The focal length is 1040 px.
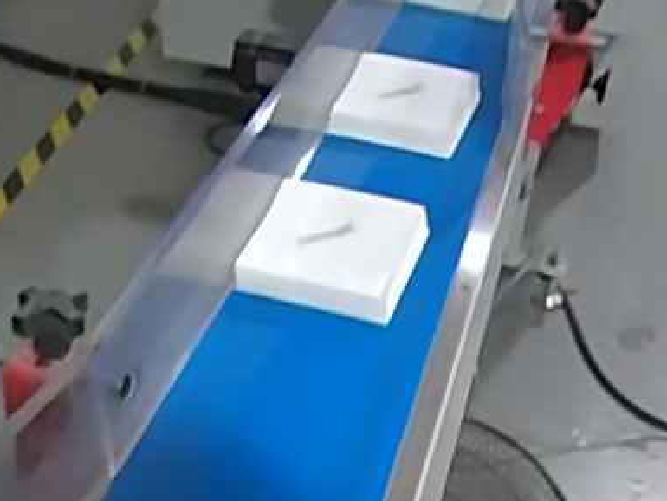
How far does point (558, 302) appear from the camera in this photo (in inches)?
78.92

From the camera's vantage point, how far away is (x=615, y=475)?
1.708m

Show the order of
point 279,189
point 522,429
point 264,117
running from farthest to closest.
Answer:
point 522,429, point 264,117, point 279,189

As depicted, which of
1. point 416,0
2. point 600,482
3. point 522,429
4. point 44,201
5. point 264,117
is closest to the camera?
point 264,117

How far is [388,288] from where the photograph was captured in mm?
732

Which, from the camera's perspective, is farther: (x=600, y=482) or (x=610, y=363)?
(x=610, y=363)

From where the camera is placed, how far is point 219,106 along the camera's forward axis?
2710 mm

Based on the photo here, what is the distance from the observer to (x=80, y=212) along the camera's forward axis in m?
2.216

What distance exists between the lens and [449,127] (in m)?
0.915

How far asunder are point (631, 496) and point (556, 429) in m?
0.222

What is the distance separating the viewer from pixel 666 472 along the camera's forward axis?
1.715 m

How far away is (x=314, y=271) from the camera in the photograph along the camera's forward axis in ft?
2.412

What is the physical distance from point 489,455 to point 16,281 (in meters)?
1.201

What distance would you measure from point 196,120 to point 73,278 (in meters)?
0.488

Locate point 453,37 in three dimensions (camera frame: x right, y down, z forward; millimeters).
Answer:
(135, -241, 1172)

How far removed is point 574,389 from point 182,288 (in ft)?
4.271

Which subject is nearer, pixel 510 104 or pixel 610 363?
pixel 510 104

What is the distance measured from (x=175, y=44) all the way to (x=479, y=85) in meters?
1.892

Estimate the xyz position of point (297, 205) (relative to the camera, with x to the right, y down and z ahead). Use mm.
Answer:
(-28, -35, 794)

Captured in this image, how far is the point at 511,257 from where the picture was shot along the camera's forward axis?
80.02 inches

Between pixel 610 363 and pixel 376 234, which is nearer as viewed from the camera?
pixel 376 234

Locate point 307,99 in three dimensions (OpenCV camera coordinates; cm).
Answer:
(-2.3, -13.6, 93.8)

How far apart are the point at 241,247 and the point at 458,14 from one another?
1.640ft
